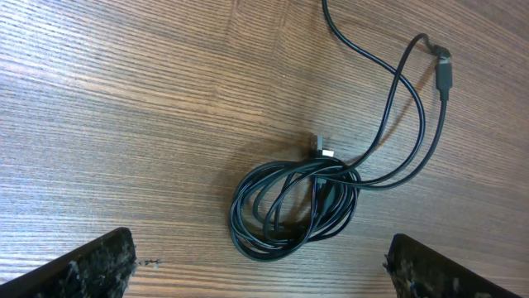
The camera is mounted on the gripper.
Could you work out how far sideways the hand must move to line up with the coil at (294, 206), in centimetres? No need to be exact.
Right 3 cm.

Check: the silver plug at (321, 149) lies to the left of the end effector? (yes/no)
No.

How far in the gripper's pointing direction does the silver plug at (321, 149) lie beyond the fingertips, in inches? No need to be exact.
5 in.

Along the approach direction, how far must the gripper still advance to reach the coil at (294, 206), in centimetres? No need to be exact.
12 cm.

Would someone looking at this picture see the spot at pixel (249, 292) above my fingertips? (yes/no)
No.

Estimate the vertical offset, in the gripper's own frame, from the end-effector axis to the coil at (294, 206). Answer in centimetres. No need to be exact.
Down 8 cm.

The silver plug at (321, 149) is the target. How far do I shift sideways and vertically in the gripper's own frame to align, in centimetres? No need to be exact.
Right 5 cm / down 3 cm.

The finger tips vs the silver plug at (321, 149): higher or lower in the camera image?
Lower.

